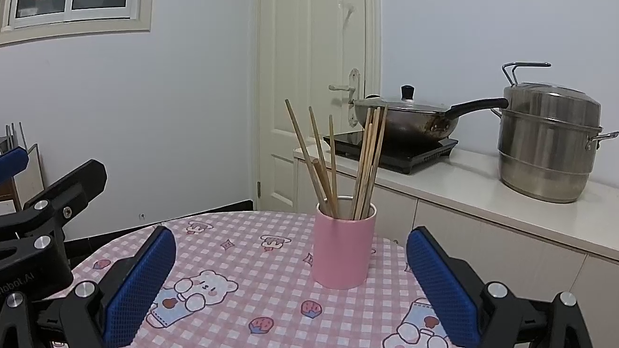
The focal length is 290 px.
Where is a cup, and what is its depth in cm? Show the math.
Location: (342, 245)
Endpoints: (313, 244), (372, 247)
Size in pixels = sqrt((372 - 313)^2 + (247 - 244)^2) = 59 px
Actual size: about 7.6 cm
Distance = focal length * actual size / size in pixels = 290 * 7.6 / 59 = 37.4 cm
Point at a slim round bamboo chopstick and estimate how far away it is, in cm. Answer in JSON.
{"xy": [313, 177], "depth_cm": 38.3}
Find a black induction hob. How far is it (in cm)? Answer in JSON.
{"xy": [400, 157], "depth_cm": 63.6}
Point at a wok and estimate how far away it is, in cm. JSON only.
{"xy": [410, 122], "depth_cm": 67.9}
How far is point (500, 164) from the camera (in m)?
0.572
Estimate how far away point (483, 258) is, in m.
0.429
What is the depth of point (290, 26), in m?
1.514
